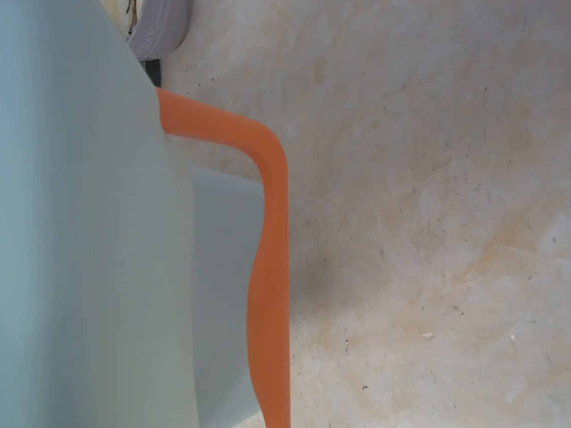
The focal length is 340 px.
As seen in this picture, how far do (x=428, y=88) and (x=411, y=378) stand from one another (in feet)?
0.646

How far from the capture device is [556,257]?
0.582 feet

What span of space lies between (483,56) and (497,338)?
0.171 m

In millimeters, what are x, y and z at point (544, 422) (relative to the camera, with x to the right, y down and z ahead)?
(157, 118, 173)

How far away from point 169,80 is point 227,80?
0.360 ft

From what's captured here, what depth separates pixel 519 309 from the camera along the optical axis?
18.8cm

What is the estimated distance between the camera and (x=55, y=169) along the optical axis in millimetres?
87

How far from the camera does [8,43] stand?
8.6cm

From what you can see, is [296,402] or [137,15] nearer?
[296,402]

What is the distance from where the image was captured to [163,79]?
1.540 ft

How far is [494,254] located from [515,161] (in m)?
0.056

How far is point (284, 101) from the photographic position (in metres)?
0.330

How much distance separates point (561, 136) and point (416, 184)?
0.090 metres

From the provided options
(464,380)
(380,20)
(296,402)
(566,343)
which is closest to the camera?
(566,343)

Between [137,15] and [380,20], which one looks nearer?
[380,20]

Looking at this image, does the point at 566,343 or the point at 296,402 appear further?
the point at 296,402

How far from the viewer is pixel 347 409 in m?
0.267

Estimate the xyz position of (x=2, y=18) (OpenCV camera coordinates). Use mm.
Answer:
(-59, -38, 87)

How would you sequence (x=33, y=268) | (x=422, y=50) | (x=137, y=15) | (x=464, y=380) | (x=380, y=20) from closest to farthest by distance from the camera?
(x=33, y=268)
(x=464, y=380)
(x=422, y=50)
(x=380, y=20)
(x=137, y=15)

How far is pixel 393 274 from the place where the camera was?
24.6 cm

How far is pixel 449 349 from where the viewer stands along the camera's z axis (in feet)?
0.703

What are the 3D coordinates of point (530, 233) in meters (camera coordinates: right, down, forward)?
(0.150, 0.011, 0.187)

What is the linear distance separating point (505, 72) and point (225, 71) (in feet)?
0.913
